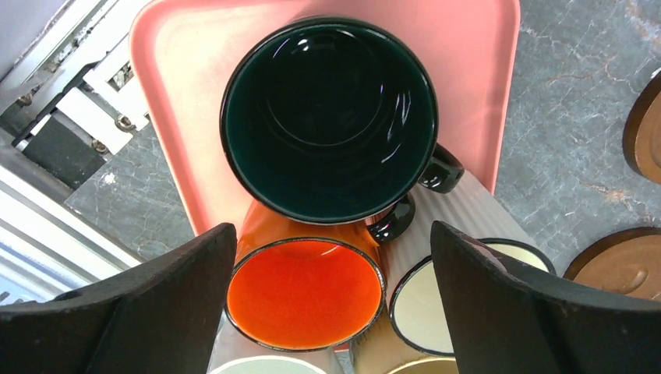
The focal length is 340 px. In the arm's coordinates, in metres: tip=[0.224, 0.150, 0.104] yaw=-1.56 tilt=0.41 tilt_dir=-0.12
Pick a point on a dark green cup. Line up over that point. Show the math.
Dark green cup: pixel (329, 112)
Going straight down, the gripper lands at: (330, 221)
Offset right in the picture ≈ 0.002 m
Offset up in the picture ≈ 0.032 m
Picture right, in the arm's axes = (cos(yaw), sin(yaw)) = (cos(-1.56), sin(-1.56)) = (0.011, -1.000)
Picture up, in the arm's axes = (-sin(yaw), cos(yaw)) = (1.000, 0.011)
Move = offset right · picture right + offset up · picture up = 0.002 · (0.011, -1.000) + 0.032 · (1.000, 0.011) = (0.032, -0.002) m
New position = tip + move = (0.224, 0.150) + (0.032, -0.002) = (0.256, 0.148) m
Length of the move = √(0.032² + (-0.002)²) = 0.032 m
Lined up before moving (within 0.02 m)? 0.032 ≥ 0.02, so no
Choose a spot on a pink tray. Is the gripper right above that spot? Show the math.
Pink tray: pixel (193, 35)
Going straight down, the gripper lands at: (330, 221)
Offset right in the picture ≈ -0.073 m
Offset up in the picture ≈ 0.076 m
Picture right, in the arm's axes = (cos(yaw), sin(yaw)) = (cos(-1.56), sin(-1.56)) = (0.011, -1.000)
Picture up, in the arm's axes = (-sin(yaw), cos(yaw)) = (1.000, 0.011)
Move = offset right · picture right + offset up · picture up = -0.073 · (0.011, -1.000) + 0.076 · (1.000, 0.011) = (0.075, 0.074) m
New position = tip + move = (0.224, 0.150) + (0.075, 0.074) = (0.299, 0.224) m
Length of the move = √(0.075² + 0.074²) = 0.105 m
Lined up (within 0.02 m)? 0.105 ≥ 0.02, so no
